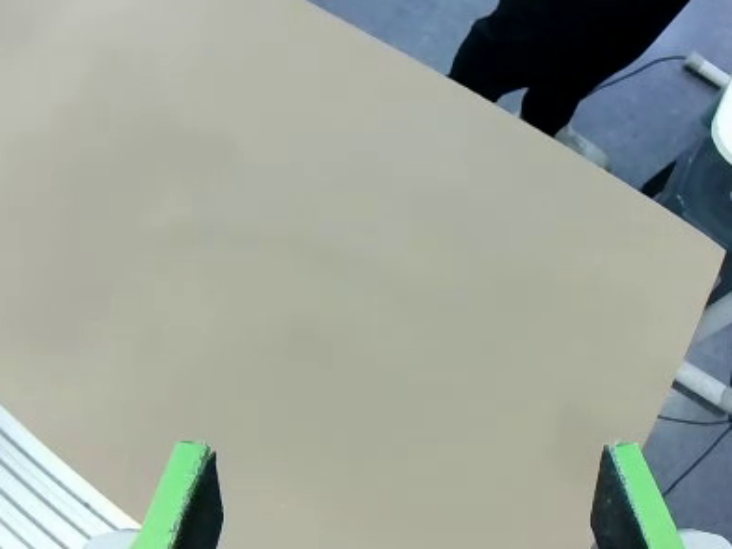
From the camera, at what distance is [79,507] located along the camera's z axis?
71.4 centimetres

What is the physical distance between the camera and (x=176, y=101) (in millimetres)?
752

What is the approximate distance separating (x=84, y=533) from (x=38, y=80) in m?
0.55

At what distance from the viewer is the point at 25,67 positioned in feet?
2.51

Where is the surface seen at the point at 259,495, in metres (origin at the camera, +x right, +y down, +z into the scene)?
(-0.101, 0.207, 0.604)

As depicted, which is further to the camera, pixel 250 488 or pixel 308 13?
pixel 308 13

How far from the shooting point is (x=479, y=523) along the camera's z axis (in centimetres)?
60.4

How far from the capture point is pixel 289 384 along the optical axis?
644 millimetres

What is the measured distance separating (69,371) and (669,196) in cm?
114.0

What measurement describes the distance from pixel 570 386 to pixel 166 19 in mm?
653

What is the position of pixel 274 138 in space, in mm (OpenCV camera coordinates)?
(-103, -151, 740)

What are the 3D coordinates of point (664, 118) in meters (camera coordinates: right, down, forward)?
(0.895, -0.474, 1.863)

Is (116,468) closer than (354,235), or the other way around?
(116,468)

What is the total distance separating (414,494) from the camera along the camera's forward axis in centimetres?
61.2

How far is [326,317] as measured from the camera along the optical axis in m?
0.67

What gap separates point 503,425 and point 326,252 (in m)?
0.25

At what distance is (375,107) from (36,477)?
598mm

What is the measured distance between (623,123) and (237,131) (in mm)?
1447

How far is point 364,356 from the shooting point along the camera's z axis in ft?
2.15

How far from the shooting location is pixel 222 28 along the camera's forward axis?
2.606 ft

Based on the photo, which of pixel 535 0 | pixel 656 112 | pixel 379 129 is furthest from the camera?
pixel 656 112

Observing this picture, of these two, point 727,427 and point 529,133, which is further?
point 727,427

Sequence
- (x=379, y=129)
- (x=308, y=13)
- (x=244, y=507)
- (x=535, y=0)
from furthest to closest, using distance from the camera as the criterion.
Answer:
(x=535, y=0) > (x=308, y=13) > (x=379, y=129) > (x=244, y=507)
